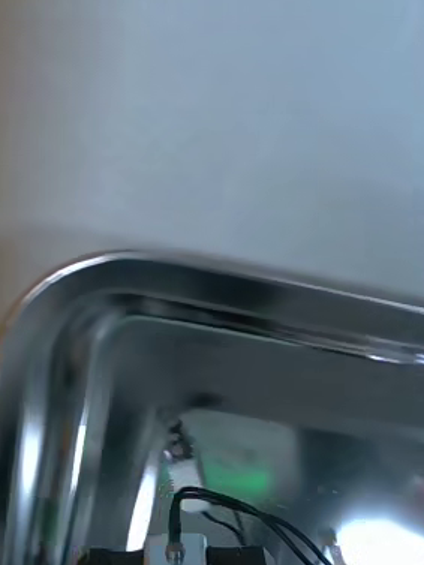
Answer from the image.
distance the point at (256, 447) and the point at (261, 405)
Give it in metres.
0.017 m
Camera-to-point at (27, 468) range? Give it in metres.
0.192 m
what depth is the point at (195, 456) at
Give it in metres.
0.211 m
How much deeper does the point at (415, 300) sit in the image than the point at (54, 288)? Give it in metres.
0.044 m
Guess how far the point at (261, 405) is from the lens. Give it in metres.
0.207 m
